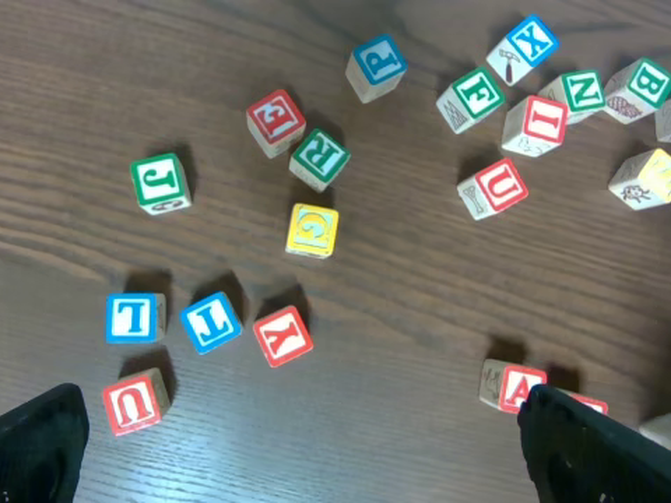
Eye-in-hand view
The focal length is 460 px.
Operator: How far does the arm still need to advance before the fingertips are even with the cube at (649, 180)?
A) 11.7 centimeters
B) 23.5 centimeters
Robot: B) 23.5 centimeters
Operator: How far apart sideways are the gripper tips and the red-lettered block at (283, 334), and in what direction?
Robot: 1.0 centimeters left
Operator: Relative to my fingertips, how far to the side is the cube at (649, 180)?
A) 24.6 centimeters left
B) 24.6 centimeters right
Robot: B) 24.6 centimeters right
